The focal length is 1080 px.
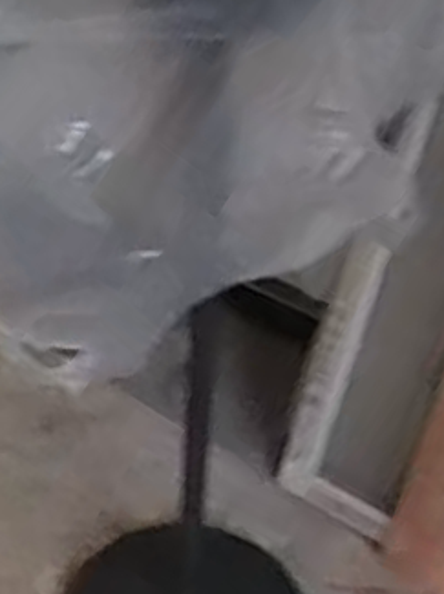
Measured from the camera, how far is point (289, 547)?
1.752m

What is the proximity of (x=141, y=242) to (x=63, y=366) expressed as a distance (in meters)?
0.193

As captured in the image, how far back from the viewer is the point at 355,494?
1.765 metres

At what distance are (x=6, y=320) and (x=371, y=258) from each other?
2.075 ft

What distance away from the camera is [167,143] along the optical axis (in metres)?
1.145

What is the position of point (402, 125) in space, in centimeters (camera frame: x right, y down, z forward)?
(23.7, -22.7, 147.0)

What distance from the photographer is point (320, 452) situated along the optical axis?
1.807m

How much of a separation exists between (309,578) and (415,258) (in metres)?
0.524

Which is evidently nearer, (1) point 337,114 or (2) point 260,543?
(1) point 337,114

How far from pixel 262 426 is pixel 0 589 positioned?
52.4 centimetres

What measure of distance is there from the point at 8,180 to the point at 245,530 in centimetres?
82.7

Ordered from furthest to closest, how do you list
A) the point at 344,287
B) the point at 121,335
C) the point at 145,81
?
the point at 344,287 > the point at 121,335 > the point at 145,81

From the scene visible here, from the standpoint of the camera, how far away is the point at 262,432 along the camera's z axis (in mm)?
1880

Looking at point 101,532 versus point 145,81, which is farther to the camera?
point 101,532

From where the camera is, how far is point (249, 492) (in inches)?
71.46

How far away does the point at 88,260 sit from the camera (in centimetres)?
118.9

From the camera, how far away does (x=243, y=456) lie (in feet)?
6.040

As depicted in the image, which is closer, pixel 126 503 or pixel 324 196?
pixel 324 196

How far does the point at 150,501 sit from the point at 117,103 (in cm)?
87.4

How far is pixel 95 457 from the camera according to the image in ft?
6.162

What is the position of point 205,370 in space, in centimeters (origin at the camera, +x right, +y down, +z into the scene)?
(-2.9, 12.3, 182.5)

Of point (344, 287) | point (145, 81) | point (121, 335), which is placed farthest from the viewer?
point (344, 287)

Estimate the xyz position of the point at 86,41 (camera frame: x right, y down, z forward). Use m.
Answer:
(-0.138, -0.262, 1.103)
